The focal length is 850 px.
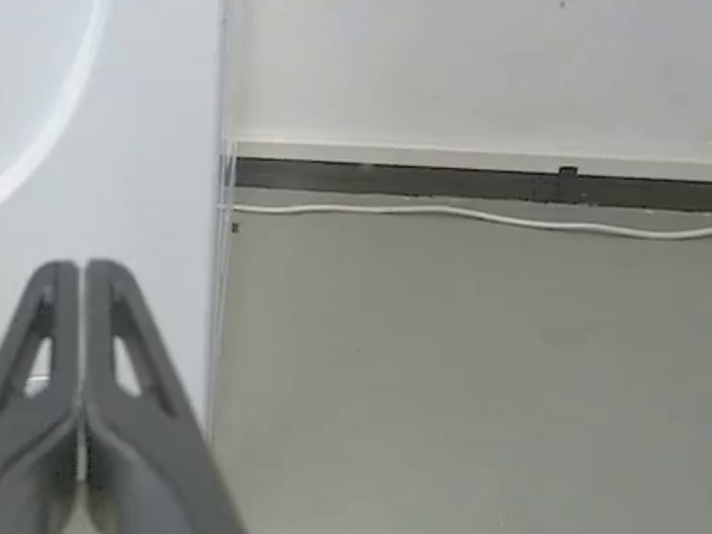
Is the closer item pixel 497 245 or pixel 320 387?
pixel 320 387

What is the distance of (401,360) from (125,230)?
43.7cm

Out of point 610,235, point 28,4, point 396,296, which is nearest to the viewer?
point 28,4

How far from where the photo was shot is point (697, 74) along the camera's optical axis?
3.568ft

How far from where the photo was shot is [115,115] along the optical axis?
1.556 feet

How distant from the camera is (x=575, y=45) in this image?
105.3 centimetres

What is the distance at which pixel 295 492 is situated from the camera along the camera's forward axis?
0.744 meters

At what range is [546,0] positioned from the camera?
3.351 ft

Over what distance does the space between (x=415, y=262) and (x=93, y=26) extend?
0.637 metres

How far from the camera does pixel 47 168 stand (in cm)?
49.1

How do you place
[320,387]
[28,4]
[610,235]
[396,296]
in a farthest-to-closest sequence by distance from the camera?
[610,235], [396,296], [320,387], [28,4]

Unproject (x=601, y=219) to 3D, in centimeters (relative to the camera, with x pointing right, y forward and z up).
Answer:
(27.6, 114.4, 5.9)

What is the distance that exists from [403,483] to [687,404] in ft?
0.948

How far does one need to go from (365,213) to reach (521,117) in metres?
0.207

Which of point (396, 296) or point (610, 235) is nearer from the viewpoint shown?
point (396, 296)

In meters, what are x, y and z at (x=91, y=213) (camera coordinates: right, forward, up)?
(-0.162, 0.513, 0.034)

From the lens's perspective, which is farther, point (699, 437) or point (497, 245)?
point (497, 245)

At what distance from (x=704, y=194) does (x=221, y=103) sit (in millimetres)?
830

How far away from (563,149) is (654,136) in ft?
0.316

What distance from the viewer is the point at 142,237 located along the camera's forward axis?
526mm

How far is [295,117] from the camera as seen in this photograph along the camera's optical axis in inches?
42.15

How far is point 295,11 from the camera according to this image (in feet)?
3.275

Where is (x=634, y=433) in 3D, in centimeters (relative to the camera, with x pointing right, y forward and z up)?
(23.2, 86.2, -14.5)
